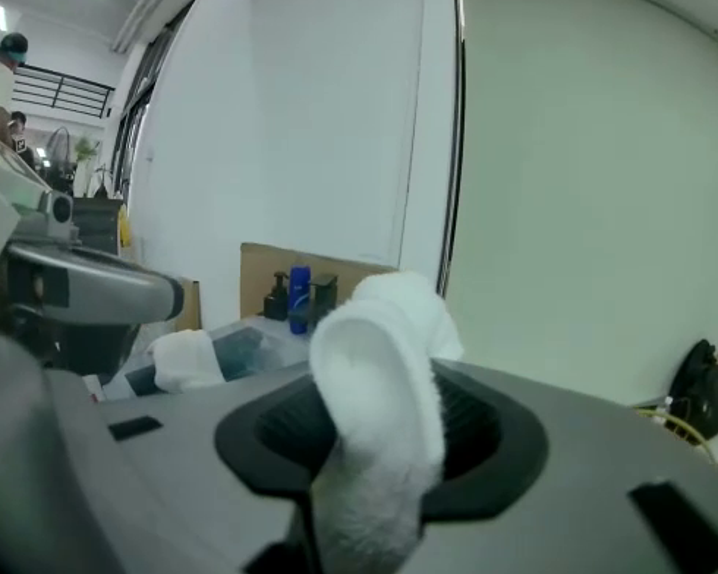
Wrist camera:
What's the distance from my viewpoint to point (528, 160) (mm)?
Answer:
493 millimeters
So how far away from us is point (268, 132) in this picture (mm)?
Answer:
653 millimeters
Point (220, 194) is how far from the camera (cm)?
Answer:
80.5 centimeters
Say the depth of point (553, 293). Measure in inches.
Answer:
22.0 inches
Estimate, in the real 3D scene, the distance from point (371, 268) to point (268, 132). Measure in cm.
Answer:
62.7 centimeters
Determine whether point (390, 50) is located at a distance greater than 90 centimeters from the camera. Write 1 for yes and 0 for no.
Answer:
0
